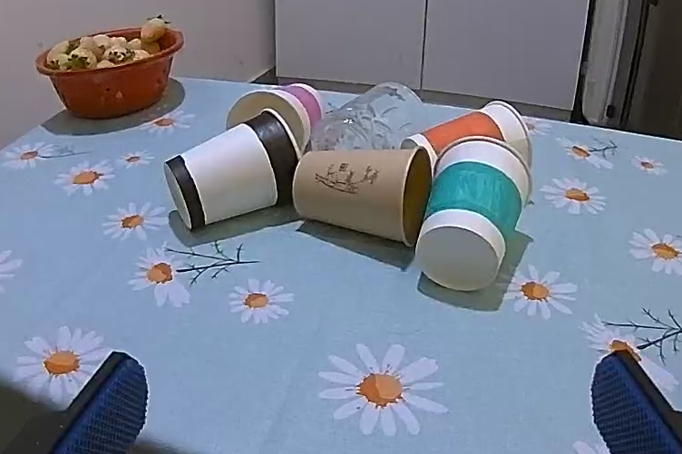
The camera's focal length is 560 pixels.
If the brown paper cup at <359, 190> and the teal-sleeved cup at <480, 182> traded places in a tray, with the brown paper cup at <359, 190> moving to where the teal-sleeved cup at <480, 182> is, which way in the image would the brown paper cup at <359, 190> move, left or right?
Right

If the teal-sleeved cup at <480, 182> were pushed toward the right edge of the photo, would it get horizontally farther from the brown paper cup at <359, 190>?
Yes

